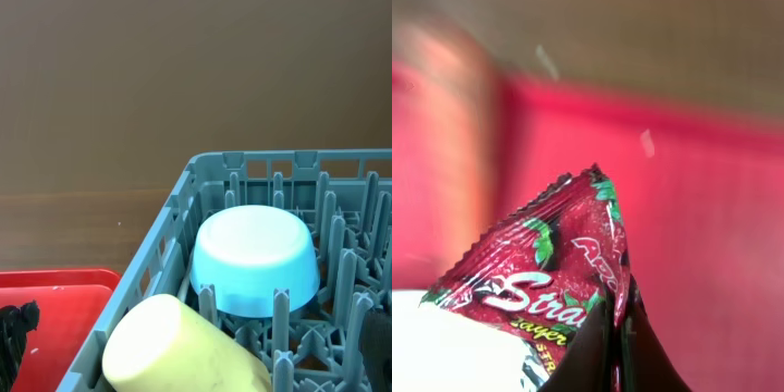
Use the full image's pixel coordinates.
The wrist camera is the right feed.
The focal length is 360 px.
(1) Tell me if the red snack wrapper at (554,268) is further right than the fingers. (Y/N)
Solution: N
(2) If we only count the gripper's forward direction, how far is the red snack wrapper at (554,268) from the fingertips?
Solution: Approximately 0.015 m
